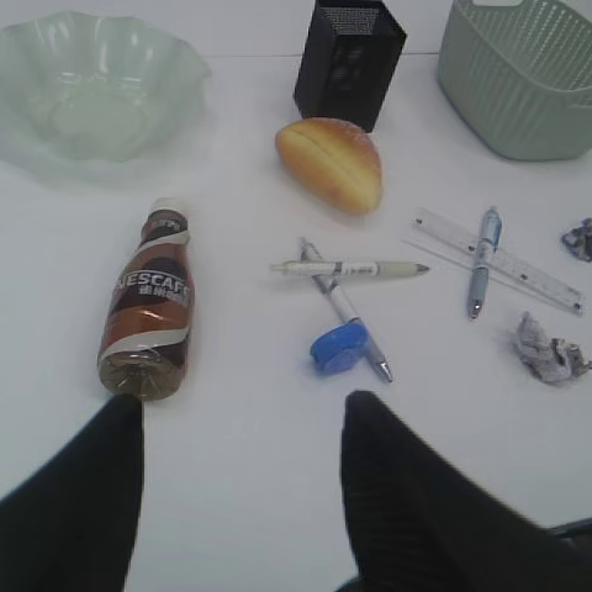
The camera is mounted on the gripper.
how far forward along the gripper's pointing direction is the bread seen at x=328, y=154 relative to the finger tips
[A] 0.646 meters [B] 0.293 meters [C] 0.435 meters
[C] 0.435 meters
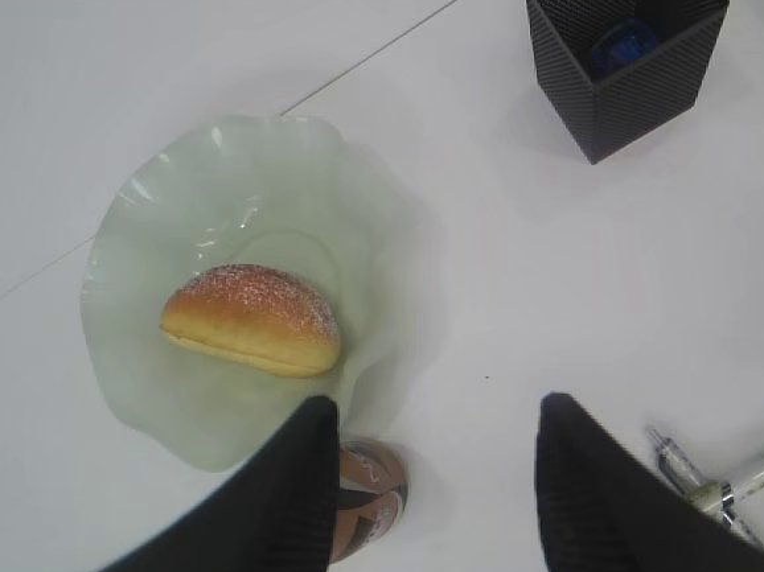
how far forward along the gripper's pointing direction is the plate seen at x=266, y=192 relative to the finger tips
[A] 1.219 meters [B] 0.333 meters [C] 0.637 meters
[B] 0.333 meters
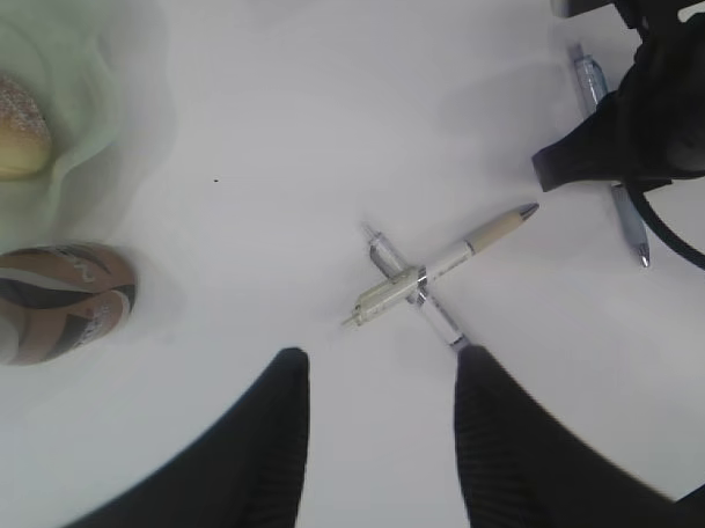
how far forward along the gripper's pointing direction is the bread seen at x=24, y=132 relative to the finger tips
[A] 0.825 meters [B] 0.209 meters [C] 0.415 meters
[B] 0.209 meters
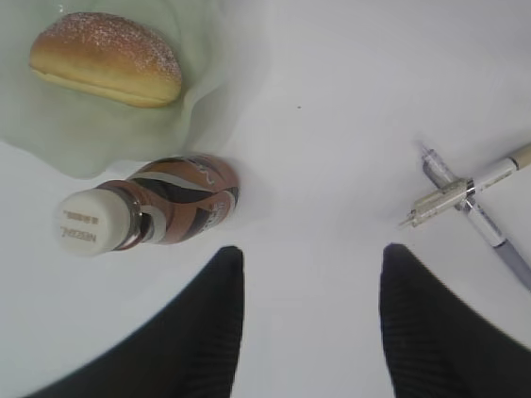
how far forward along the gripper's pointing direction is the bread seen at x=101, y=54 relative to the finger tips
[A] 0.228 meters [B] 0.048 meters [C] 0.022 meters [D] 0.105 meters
[A] 0.228 meters
